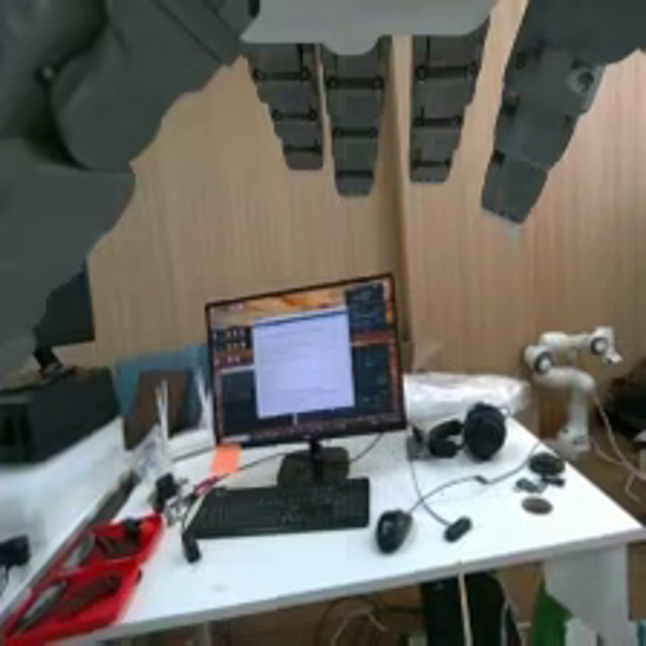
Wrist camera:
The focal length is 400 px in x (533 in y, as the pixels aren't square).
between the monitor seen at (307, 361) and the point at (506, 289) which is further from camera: The point at (506, 289)
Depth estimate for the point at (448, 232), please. 8.1 feet
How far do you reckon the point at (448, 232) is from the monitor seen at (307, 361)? 5.5 feet
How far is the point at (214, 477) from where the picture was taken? 3.8 feet
